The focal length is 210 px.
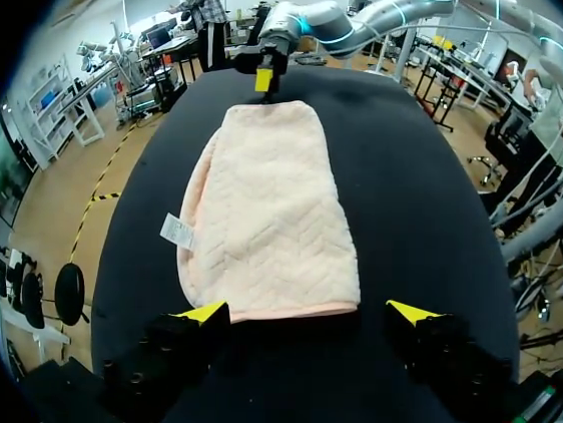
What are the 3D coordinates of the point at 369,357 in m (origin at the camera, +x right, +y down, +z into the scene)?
(0.088, 0.152, 0.169)

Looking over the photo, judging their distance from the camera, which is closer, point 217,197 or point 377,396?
point 377,396

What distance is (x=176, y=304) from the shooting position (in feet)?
0.673

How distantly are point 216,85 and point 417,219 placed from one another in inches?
22.41

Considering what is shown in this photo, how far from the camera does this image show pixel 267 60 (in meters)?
0.315

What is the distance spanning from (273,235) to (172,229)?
112mm

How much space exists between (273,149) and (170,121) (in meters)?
0.294

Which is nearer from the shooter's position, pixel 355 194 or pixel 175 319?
pixel 175 319

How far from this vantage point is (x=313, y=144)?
29.3 cm

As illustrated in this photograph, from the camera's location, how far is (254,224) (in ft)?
0.733

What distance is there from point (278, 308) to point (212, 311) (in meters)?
0.098

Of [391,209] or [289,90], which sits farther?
[289,90]

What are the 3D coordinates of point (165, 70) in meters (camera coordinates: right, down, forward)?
(-1.168, -1.380, 1.511)

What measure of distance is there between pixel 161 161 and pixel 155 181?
48 mm

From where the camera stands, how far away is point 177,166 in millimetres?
321

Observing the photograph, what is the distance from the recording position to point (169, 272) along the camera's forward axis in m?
0.226

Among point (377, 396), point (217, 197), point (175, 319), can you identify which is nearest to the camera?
point (175, 319)

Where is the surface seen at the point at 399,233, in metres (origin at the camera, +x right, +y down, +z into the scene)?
(0.154, 0.027, 0.248)

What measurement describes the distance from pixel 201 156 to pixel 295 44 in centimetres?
32.2

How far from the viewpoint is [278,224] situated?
0.717 feet

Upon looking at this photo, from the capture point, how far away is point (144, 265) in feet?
0.755

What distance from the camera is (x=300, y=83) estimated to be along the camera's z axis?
18.91 inches

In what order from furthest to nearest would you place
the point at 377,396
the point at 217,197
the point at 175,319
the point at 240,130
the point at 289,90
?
1. the point at 289,90
2. the point at 240,130
3. the point at 217,197
4. the point at 377,396
5. the point at 175,319
